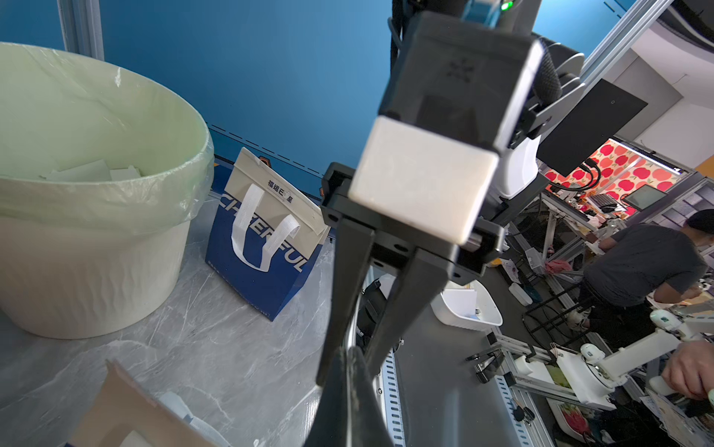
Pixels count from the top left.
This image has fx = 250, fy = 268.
How far away does the spot at (154,142) sit from the point where this was shot? No need to be exact. Say it as you would aloud.
forty-three centimetres
How far away does the spot at (221,324) sit from the point where this was shot? No need to be exact. Say it as you would aloud.
forty-eight centimetres
How far away does the spot at (350,348) sit from the point where this was shot? No need to be exact. Say it as you would aloud.
nine centimetres
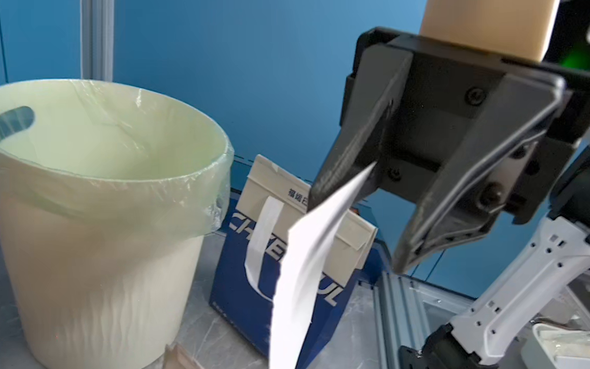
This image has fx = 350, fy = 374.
How far away does the spot at (237,64) sit from the point where this was shot? No need to be exact. Say it as you would aloud.
seventy-one centimetres
How far away does the spot at (520,268) sit from the point where this was shot? No need to be exact. Say it as you would aloud.
forty-five centimetres
How far away does the spot at (169,365) sit from the point where this was shot? No need to be exact. Say it as you would aloud.
twenty-one centimetres
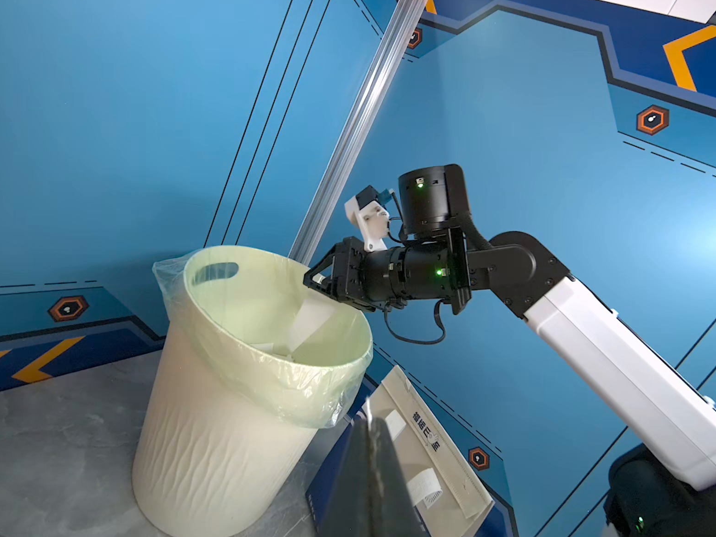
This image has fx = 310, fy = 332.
How far away does the spot at (597,150) sit from the point where this was shot? No need to be exact. Say it as you would aloud.
fifty-four centimetres
How far away does the spot at (113,238) sit from the point where this was shot? No need to be exact. Say it as you would aloud.
fifty centimetres
How far away does the spot at (102,155) sit from the point where this was shot? No need to be exact. Say it as you would aloud.
forty-three centimetres
